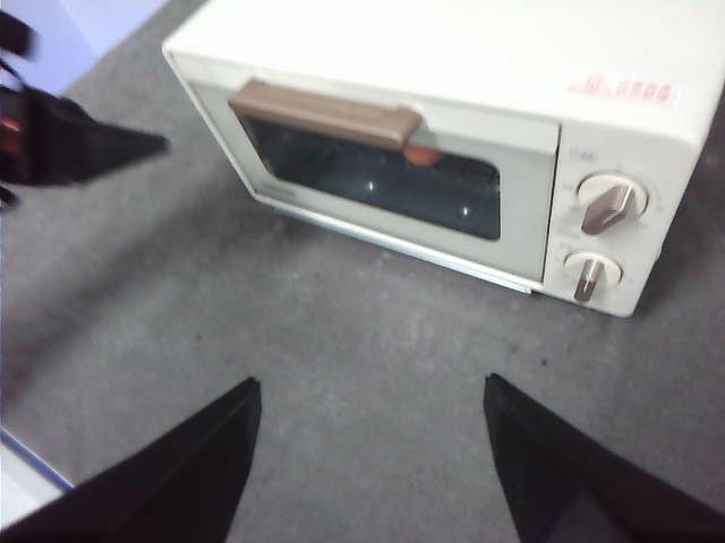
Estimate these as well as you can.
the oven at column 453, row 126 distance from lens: 0.30 m
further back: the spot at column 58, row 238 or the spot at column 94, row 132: the spot at column 58, row 238
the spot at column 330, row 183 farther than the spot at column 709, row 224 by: 0.08 m
